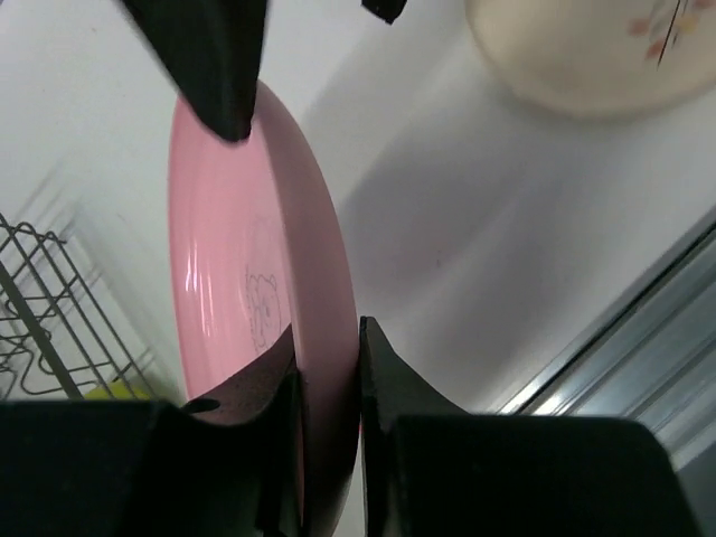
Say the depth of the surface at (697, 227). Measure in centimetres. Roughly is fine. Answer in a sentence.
The z-distance from the camera to the surface at (697, 227) is 29 cm.
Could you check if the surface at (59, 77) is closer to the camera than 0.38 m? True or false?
False
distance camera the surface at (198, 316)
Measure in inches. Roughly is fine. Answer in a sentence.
The distance from the camera to the surface at (198, 316) is 10 in.
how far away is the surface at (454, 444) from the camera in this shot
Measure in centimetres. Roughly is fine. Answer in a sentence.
The camera sees the surface at (454, 444) at a depth of 3 cm.
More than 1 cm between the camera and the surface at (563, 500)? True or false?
True
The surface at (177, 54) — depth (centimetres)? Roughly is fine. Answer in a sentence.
The depth of the surface at (177, 54) is 9 cm.
